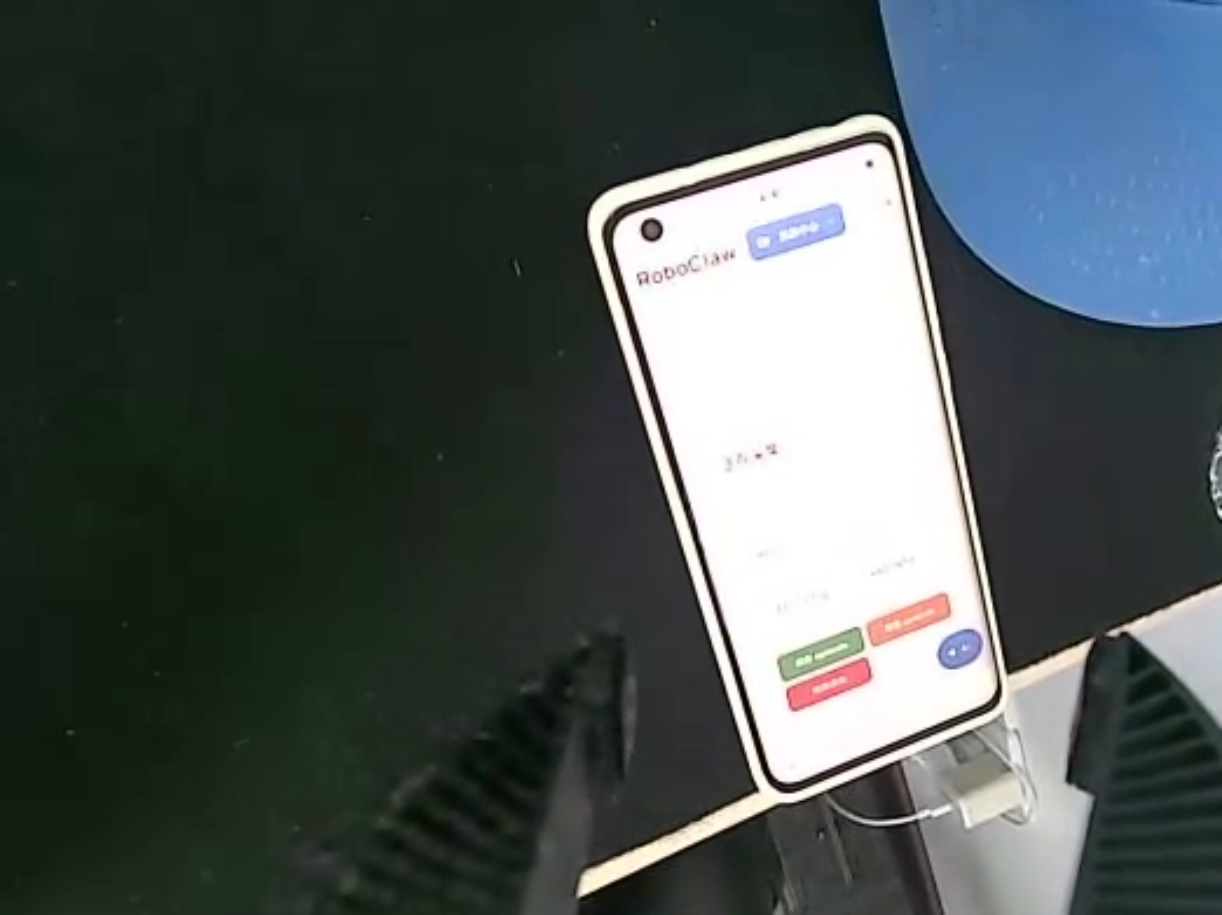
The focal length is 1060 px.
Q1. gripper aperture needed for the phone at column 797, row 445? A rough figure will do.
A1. Approximately 0.08 metres

